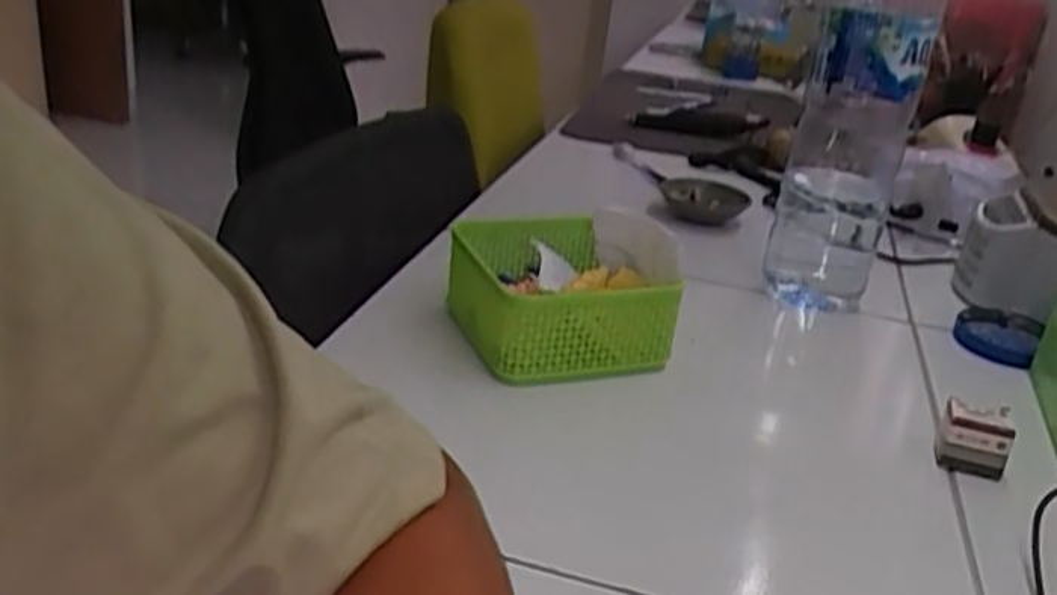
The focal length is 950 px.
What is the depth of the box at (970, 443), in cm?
56.9
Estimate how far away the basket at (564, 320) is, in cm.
67.2
